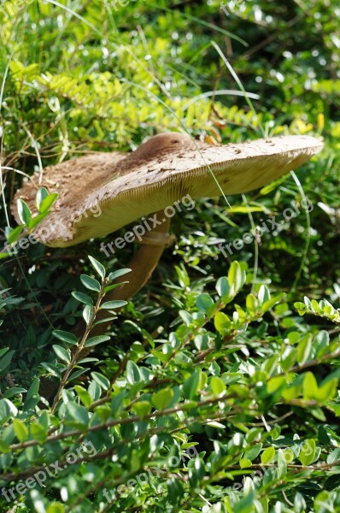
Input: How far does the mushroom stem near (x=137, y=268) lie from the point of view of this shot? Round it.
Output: approx. 51 centimetres
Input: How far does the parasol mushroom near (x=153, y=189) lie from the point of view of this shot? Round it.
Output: approx. 43 centimetres
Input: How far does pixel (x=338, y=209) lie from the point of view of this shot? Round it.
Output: approx. 61 centimetres
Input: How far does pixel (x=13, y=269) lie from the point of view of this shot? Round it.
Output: approx. 52 centimetres
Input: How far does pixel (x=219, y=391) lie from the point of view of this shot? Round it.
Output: approx. 36 centimetres
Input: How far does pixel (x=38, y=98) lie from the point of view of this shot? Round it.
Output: approx. 58 centimetres
